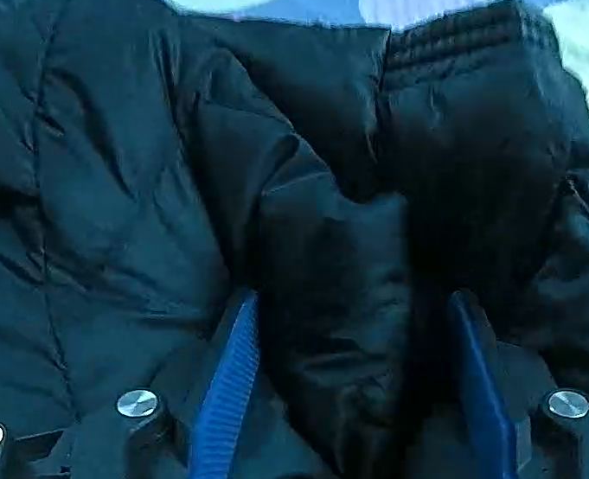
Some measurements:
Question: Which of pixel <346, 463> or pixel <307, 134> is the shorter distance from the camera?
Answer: pixel <346, 463>

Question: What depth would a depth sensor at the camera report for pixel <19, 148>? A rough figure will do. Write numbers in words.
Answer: eleven centimetres

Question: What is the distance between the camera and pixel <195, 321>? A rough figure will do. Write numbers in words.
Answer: twelve centimetres

